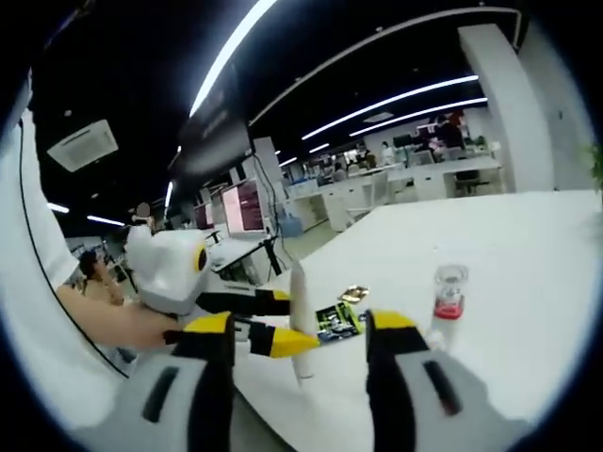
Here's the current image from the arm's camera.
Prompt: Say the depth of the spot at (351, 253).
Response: It's 0.69 m away.

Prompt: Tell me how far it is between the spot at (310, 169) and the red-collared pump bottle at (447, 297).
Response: 5.24 m or so.

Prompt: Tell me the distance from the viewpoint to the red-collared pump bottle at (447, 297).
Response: I'd estimate 0.16 m.

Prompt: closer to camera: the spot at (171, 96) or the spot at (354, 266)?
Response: Pretty sure it's the spot at (354, 266).

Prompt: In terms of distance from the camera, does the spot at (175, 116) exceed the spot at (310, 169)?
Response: No.

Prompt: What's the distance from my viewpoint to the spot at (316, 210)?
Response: I'd say 4.10 m.

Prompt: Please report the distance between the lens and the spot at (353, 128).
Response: Roughly 4.98 m from the viewpoint.

